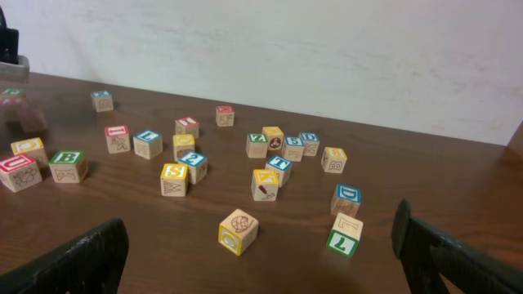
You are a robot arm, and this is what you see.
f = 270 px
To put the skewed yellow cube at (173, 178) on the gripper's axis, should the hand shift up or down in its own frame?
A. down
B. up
A.

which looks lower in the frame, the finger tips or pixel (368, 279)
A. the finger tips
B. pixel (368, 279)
B.

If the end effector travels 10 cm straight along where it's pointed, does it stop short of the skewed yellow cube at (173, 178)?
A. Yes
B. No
A.

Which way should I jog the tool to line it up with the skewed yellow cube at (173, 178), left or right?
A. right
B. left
B.

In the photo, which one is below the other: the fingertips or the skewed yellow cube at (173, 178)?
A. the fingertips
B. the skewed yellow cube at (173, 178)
A.

